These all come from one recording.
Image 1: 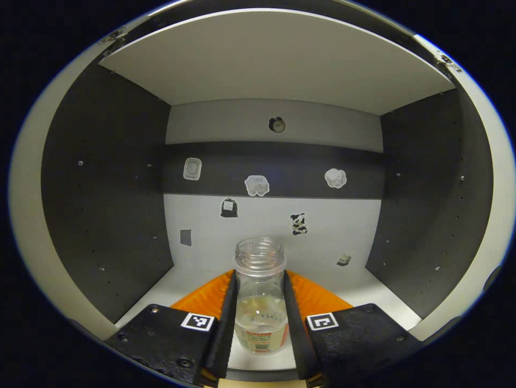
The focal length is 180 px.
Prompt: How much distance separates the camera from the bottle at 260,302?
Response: 11.0 cm

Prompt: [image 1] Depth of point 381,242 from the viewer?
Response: 28.6 cm

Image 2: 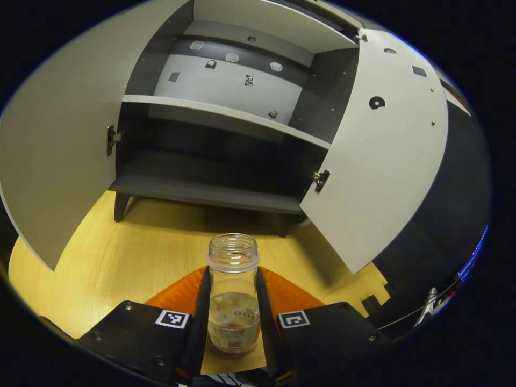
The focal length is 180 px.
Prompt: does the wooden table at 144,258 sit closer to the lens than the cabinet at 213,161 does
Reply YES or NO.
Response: YES

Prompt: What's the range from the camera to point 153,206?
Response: 37.8 cm

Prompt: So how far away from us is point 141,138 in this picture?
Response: 40.7 cm

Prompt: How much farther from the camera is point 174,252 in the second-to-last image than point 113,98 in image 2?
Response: 19.0 cm

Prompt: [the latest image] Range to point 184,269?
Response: 27.1 cm

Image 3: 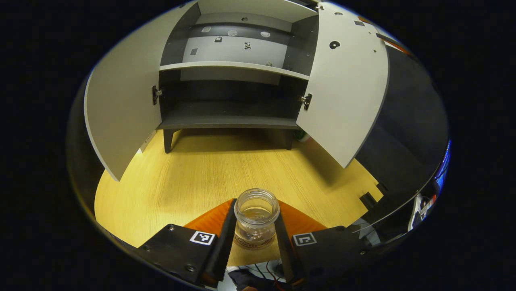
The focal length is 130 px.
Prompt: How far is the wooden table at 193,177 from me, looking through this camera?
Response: 29.9 cm

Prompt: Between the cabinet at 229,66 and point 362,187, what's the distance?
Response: 60.7 cm

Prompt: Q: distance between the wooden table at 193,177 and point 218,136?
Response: 21.7 cm

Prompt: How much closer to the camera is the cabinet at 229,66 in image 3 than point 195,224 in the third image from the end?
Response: 6.7 cm

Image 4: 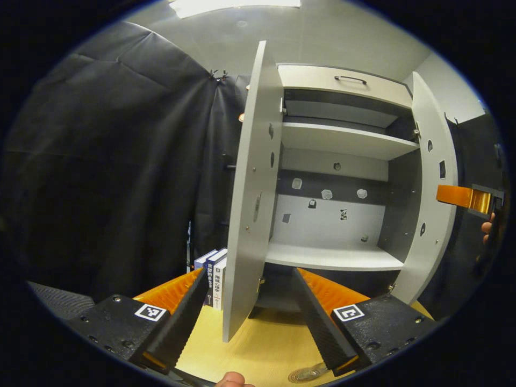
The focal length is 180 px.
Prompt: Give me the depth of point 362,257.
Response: 45.6 cm

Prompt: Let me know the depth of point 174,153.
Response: 66.8 cm

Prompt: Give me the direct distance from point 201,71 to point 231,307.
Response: 115.6 cm

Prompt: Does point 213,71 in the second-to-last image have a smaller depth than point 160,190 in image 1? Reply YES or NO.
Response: NO

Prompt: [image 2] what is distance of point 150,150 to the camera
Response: 40.5 cm

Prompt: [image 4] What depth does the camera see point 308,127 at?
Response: 46.2 cm

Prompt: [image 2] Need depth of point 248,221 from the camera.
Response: 46.3 cm

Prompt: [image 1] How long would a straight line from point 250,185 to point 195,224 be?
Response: 14.4 cm

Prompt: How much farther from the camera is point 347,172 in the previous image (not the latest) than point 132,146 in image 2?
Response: 6.1 cm

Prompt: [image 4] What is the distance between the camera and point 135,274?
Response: 46.9 cm

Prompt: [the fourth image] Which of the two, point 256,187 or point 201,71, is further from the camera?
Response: point 201,71

